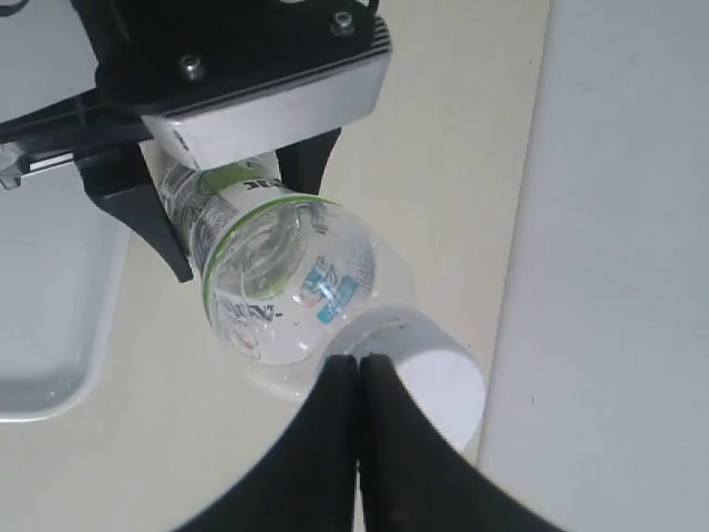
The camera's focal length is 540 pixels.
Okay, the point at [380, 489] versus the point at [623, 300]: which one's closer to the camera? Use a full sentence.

Between the point at [380, 489] and the point at [623, 300], the one closer to the camera is the point at [380, 489].

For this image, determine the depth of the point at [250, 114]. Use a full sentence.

Seen from the camera, the point at [250, 114] lies at a depth of 150 mm.

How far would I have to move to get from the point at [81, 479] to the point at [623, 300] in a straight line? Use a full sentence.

In the real scene, the point at [81, 479] and the point at [623, 300] are separated by 351 mm, point to point.

